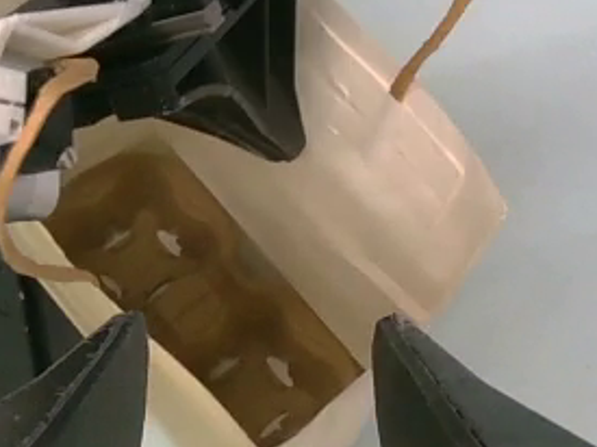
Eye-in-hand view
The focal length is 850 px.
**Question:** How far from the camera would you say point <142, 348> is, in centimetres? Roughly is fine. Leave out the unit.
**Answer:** 14

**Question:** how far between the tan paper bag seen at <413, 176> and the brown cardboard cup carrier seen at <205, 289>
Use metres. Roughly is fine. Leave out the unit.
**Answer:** 0.20

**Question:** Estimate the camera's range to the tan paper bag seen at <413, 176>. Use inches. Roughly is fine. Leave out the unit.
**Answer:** 13

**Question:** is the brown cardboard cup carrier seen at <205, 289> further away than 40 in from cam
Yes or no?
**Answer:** No

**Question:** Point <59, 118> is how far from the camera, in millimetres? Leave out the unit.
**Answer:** 223

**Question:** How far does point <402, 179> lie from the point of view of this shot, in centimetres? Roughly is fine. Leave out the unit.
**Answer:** 33

